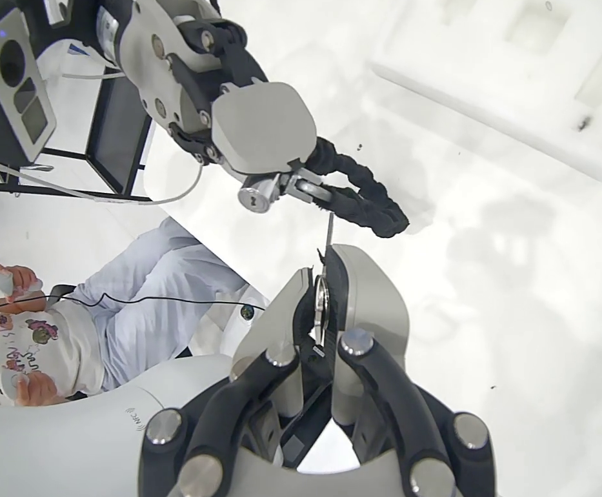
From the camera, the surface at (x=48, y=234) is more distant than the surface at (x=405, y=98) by 1977 mm.
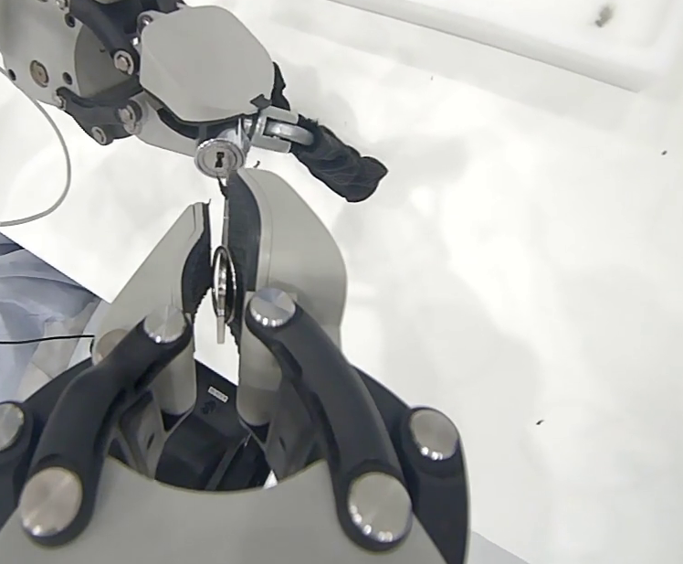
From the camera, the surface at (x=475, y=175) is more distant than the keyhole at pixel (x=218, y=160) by 234 mm.
